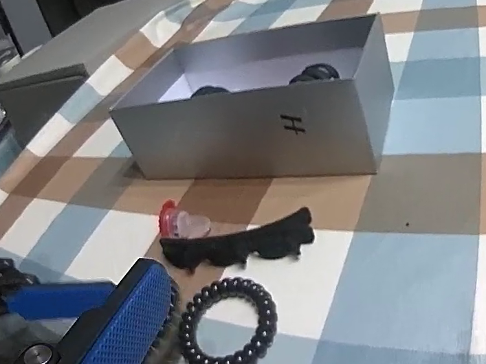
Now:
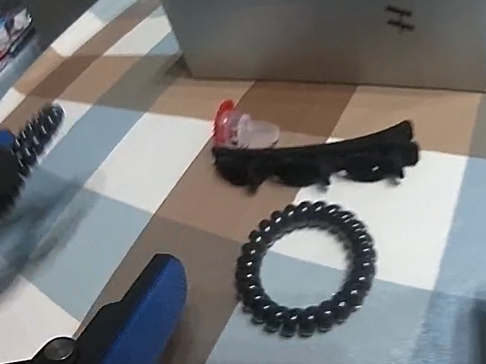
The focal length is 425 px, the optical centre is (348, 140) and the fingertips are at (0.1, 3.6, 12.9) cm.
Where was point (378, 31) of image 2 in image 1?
[280, 135]
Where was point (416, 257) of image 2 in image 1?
[308, 315]
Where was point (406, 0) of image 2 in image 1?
[295, 109]
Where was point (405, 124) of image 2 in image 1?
[304, 210]
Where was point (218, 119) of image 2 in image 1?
[161, 216]
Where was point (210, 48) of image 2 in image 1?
[154, 155]
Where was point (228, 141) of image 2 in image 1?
[171, 233]
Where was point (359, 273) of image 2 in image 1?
[263, 330]
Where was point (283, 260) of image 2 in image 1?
[213, 323]
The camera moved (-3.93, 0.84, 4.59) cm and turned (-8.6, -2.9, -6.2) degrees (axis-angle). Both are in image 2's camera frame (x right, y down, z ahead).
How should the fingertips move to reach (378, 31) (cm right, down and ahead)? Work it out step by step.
Match in image 1: (280, 135)
Lens distortion: small
Corrected for the turn = (280, 135) rotated by (8.6, 2.9, 6.2) degrees = (306, 65)
Disparity in x = 306 - 378 = -72 px
Pixels from centre = 306 - 348 = -42 px
Depth = (focal length · move right - pixels from centre · move ahead) / disparity = (425 · (-3.93) - (-42) · 4.59) / (-72) = (-1670.25 - (-192.78)) / (-72) = -1477.47 / (-72) = 20.5 cm
Right of the camera = (x - centre x) · depth / focal length = (378 - 348) · 20.5 / 425 = 1.4 cm
Down from the camera = (y - centre y) · depth / focal length = (31 - 140) · 20.5 / 425 = -5.3 cm
Offset = (right, down, depth) - fingertips = (1.4, -5.3, 20.5) - (0.1, 3.6, 12.9) = (1.3, -8.9, 7.6) cm
Would the fingertips close on that exact spot? no
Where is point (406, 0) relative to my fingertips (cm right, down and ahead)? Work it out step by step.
Match in image 1: (295, 109)
Lens distortion: small
Corrected for the turn = (295, 109) rotated by (8.6, 2.9, 6.2) degrees = (323, 40)
Disparity in x = 323 - 406 = -83 px
Pixels from centre = 323 - 348 = -25 px
Depth = (focal length · move right - pixels from centre · move ahead) / disparity = (425 · (-3.93) - (-25) · 4.59) / (-83) = (-1670.25 - (-114.75)) / (-83) = -1555.5 / (-83) = 18.7 cm
Right of the camera ≈ 2.7 cm
Down from the camera ≈ -6.5 cm
Offset = (right, down, depth) - fingertips = (2.7, -6.5, 18.7) - (0.1, 3.6, 12.9) = (2.6, -10.1, 5.8) cm
Would the fingertips close on that exact spot? no
